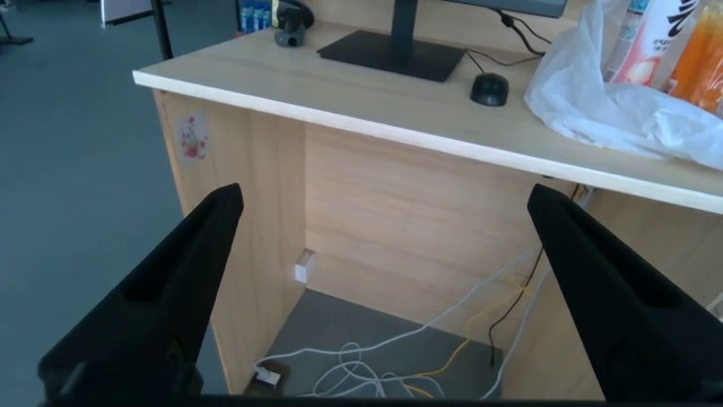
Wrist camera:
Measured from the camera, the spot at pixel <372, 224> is 117.2 cm away.
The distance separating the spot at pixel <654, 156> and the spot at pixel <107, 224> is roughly 190.4 cm.
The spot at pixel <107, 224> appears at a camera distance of 163.9 cm.
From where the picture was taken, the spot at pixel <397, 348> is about 128.9 cm away.
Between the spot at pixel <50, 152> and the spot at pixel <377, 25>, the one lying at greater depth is the spot at pixel <50, 152>.
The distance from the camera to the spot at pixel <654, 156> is 43.5 cm.
